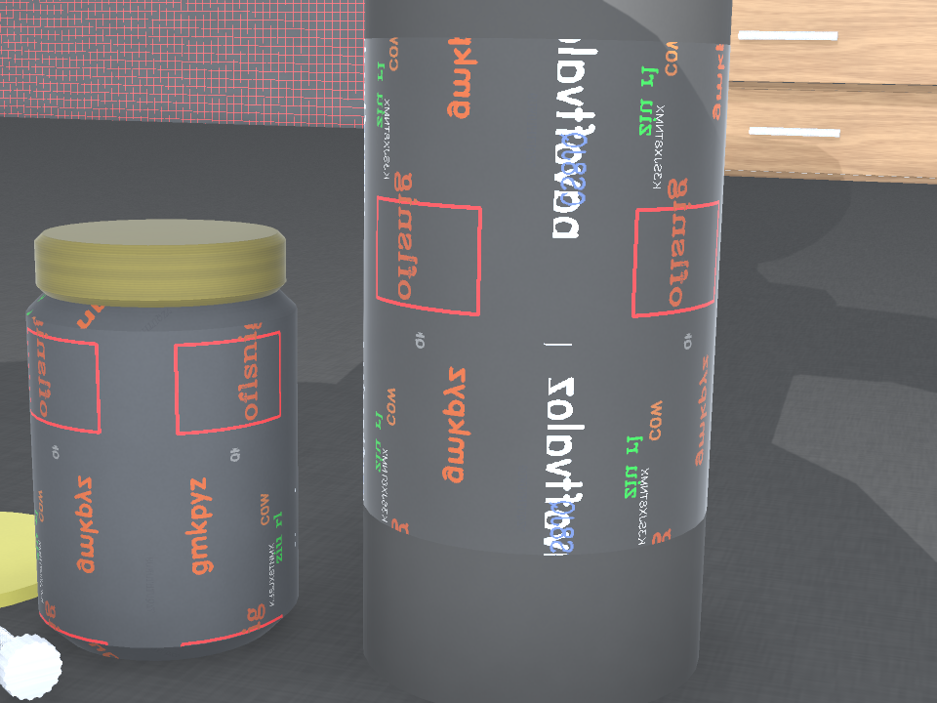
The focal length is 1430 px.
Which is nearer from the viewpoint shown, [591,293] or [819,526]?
[591,293]

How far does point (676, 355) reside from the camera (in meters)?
0.33

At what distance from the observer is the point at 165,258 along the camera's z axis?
0.34 metres

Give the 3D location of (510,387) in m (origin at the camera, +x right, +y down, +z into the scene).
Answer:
(0.009, 0.008, 0.320)

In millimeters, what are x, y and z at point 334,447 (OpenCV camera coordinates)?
(-53, 38, 569)

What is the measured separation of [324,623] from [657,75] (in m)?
0.17

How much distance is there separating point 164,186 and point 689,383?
150.7 centimetres

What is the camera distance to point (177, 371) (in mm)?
344

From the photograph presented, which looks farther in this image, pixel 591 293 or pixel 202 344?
pixel 202 344

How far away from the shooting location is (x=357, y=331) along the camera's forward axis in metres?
0.82

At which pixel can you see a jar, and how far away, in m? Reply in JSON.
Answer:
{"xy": [163, 435], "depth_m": 0.346}

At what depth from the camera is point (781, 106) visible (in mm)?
2057

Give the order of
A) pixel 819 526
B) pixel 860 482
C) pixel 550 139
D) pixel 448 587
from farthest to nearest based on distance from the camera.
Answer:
pixel 860 482 > pixel 819 526 > pixel 448 587 > pixel 550 139

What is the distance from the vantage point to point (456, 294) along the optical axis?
0.32m

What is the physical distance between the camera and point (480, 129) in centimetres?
31.1

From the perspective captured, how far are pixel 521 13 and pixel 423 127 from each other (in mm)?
34

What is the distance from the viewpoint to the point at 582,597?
0.33 meters

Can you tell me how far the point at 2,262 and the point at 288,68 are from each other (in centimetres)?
255.4
